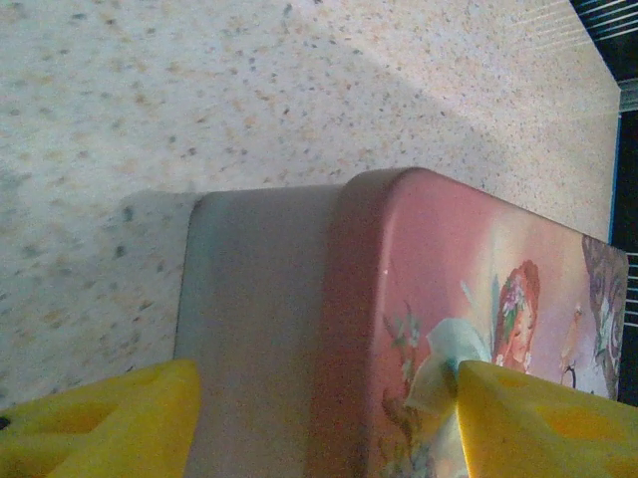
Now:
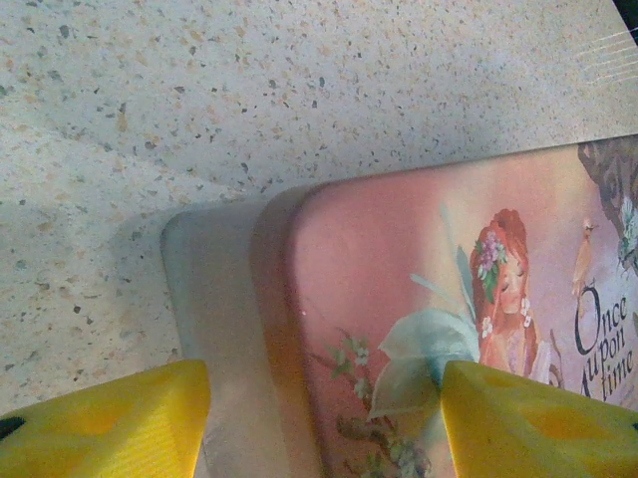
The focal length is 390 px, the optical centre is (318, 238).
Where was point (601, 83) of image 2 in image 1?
[540, 73]
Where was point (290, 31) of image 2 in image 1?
[54, 156]
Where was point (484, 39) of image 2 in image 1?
[391, 65]
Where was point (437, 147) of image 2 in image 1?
hidden
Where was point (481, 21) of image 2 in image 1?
[386, 42]
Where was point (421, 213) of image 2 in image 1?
moved
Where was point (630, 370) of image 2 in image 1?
out of view
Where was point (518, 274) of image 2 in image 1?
moved
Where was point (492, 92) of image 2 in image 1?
[406, 131]
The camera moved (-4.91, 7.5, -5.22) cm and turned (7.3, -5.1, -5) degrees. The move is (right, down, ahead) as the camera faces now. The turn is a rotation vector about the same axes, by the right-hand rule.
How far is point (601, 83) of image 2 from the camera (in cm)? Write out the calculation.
Match in image 1: (540, 73)
Lens distortion: small
Without the rotation = (540, 73) rotated by (-7.3, 5.1, 5) degrees = (590, 143)
Shift in y = 143 - 83 = 60 px
Pixels from centre = 143 - 238 = -95 px
Depth = (focal length * move down - pixels from centre * move ahead) / shift = (390 * 7.5 - (-95) * (-5.22)) / 60 = (2925 - 495.9) / 60 = 2429.1 / 60 = 40.5 cm
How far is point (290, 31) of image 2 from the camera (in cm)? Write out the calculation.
Match in image 1: (54, 156)
Lens distortion: small
Without the rotation = (54, 156) rotated by (-7.3, 5.1, 5) degrees = (112, 190)
Shift in x = 112 - 290 = -178 px
Pixels from centre = 112 - 318 = -206 px
Depth = (focal length * move right - pixels from centre * move ahead) / shift = (390 * (-4.91) - (-206) * (-5.22)) / (-178) = (-1914.9 - 1075.32) / (-178) = -2990.22 / (-178) = 16.8 cm
